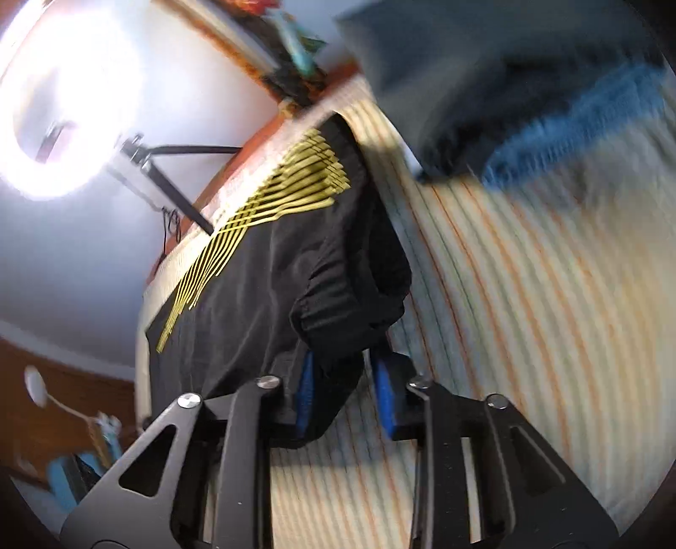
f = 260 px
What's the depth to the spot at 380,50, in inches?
4.1

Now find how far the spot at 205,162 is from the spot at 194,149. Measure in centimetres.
5.4

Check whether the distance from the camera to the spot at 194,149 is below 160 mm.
no

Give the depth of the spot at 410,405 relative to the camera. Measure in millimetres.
72

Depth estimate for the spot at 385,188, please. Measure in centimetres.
16.5

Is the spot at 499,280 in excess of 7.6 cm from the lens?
yes

